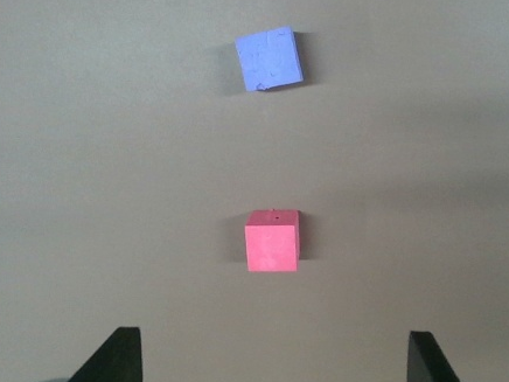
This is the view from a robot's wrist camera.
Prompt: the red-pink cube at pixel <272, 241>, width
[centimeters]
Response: roughly 6.6 centimetres

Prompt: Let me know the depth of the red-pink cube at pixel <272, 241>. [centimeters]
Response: roughly 54.2 centimetres

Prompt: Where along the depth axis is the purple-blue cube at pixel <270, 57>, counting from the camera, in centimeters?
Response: roughly 49.0 centimetres

